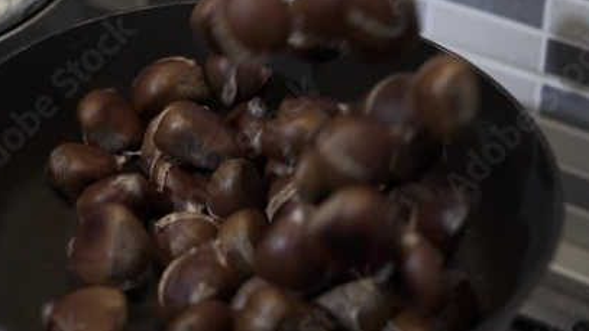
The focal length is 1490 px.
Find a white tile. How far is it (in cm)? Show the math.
Position in the image: (485, 36)
Edge pixels: (430, 15), (540, 55)
Size in the image = √((540 - 430)² + (55 - 15)²) = 117 px
True size ≈ 6.4 cm
Depth = focal length · true size / size in the image = 1490 · 6.4 / 117 = 81.5 cm
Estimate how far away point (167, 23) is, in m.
0.772
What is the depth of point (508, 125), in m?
0.689
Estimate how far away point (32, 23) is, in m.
0.793
